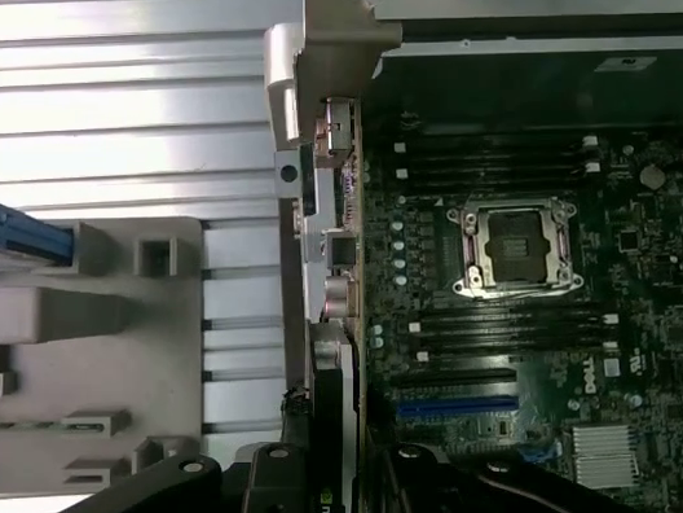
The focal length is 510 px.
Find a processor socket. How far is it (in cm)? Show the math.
Position in the image: (515, 239)
Endpoints: (463, 252), (568, 244)
Apparent span = √((568 − 463)² + (252 − 244)²) = 105 px
Real span ≈ 8.2 cm
Distance from the camera = focal length × real span / apparent span = 510 × 8.2 / 105 = 39.8 cm
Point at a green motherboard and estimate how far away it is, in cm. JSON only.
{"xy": [529, 310], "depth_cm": 38.7}
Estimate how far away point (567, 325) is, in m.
0.386
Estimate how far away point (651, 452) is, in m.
0.380
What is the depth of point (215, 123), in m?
0.418
